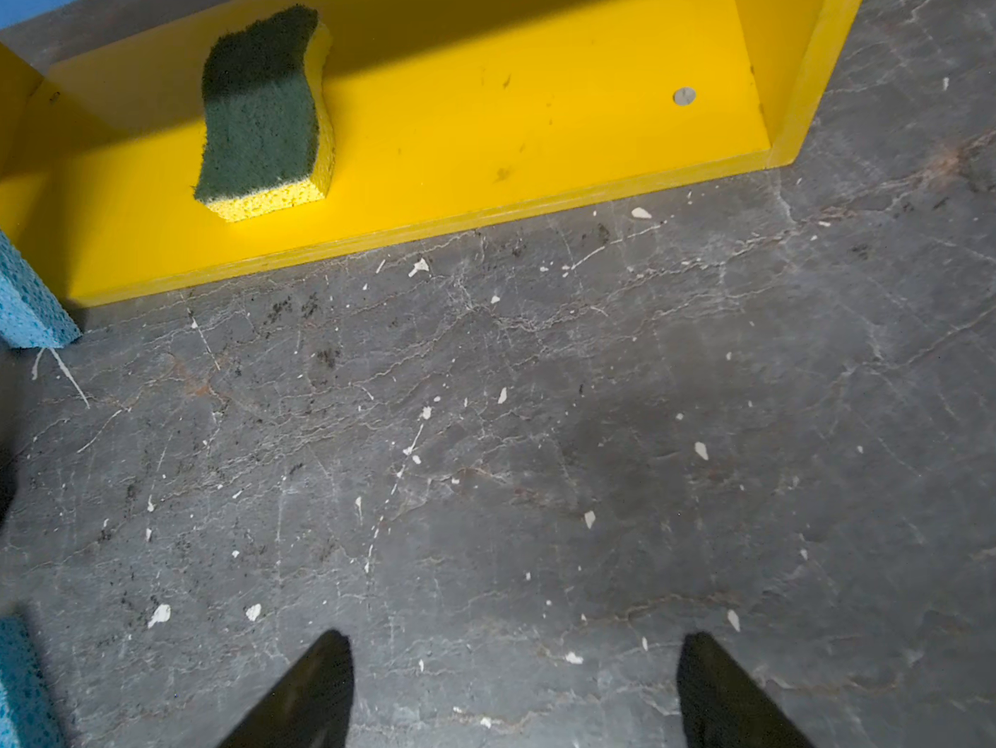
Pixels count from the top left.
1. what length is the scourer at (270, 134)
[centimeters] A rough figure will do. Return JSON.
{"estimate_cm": 11}
